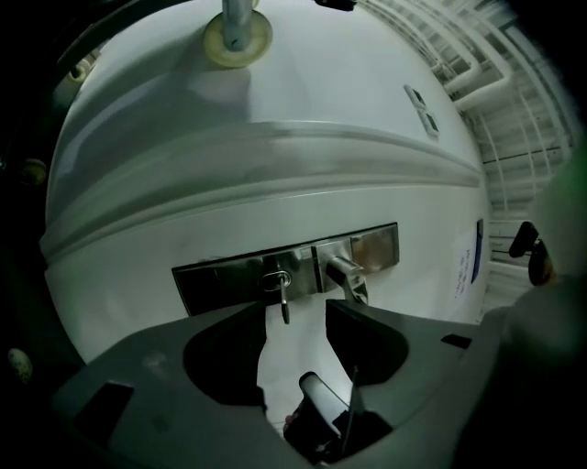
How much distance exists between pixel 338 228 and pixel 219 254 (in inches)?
5.83

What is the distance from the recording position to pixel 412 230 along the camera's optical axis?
210 mm

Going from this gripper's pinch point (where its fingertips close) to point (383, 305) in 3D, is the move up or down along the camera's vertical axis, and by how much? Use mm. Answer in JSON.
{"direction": "down", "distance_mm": 76}

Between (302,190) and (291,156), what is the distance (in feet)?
0.166

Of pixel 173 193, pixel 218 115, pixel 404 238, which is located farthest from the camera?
pixel 404 238

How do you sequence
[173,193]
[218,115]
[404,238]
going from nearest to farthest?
[173,193], [218,115], [404,238]

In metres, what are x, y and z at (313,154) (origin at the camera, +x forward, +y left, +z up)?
(0.175, -0.024, 0.108)

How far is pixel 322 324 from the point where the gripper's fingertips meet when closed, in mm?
116

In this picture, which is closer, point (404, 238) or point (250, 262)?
point (250, 262)

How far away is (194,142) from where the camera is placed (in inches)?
5.69

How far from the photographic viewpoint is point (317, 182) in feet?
0.572

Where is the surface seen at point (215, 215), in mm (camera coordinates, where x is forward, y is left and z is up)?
(147, 94, 20)

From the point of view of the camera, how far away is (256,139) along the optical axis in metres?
0.159

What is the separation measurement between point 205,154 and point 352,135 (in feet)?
0.715

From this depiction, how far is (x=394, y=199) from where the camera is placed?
0.198 m

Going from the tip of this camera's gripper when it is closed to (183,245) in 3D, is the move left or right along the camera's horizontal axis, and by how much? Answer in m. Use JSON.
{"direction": "left", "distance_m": 0.142}

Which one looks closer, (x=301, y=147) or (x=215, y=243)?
(x=215, y=243)

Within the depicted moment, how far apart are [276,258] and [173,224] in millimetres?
134

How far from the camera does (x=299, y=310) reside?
17.5 cm

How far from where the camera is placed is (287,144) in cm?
16.7

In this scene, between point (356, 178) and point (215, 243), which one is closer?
point (215, 243)

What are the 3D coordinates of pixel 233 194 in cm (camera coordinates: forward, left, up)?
(15.4, 7.4, 4.5)

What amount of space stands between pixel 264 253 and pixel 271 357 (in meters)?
0.171

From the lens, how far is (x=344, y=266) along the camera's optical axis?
4.93 inches

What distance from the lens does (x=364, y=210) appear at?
184 mm

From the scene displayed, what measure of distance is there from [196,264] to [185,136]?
0.594 feet

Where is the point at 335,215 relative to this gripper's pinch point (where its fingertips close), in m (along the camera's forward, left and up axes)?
(0.065, -0.043, 0.075)
